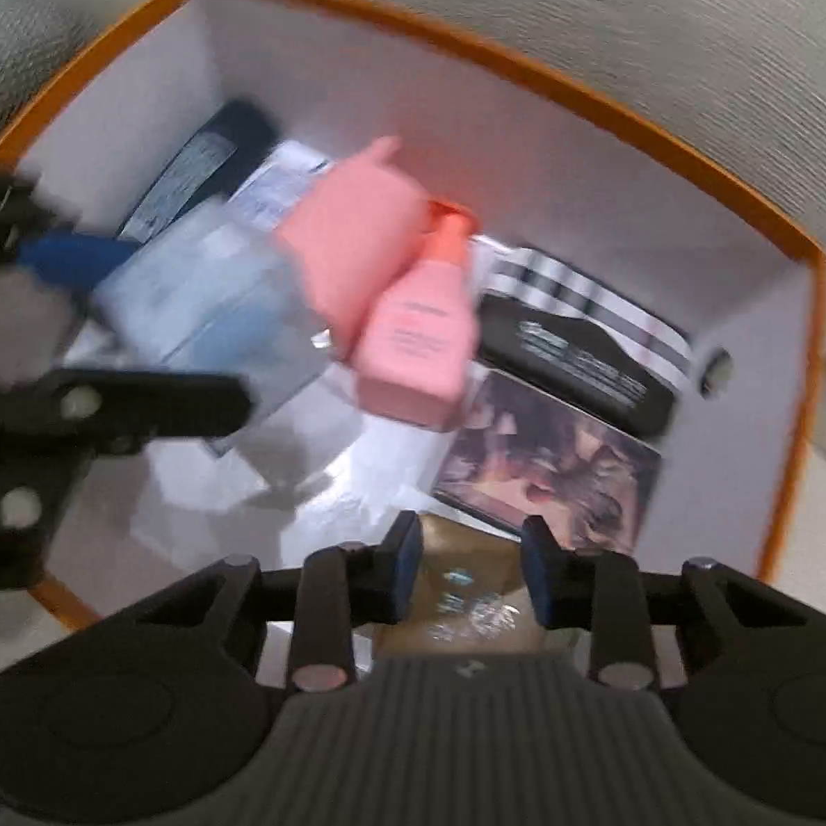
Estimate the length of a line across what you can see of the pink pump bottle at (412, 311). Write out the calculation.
Actual span ≈ 4.0 cm
Edges: (376, 302), (478, 329)
Apparent span = sqrt((478 - 376)^2 + (329 - 302)^2) = 106 px
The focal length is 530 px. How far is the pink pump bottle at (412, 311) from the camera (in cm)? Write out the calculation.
Distance from the camera = focal length * actual span / apparent span = 530 * 4.0 / 106 = 20.0 cm
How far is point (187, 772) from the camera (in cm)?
3.7
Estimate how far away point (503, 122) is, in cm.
17.8
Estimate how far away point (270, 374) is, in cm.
12.9
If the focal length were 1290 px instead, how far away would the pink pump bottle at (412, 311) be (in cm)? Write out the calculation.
Distance from the camera = focal length * actual span / apparent span = 1290 * 4.0 / 106 = 48.7 cm
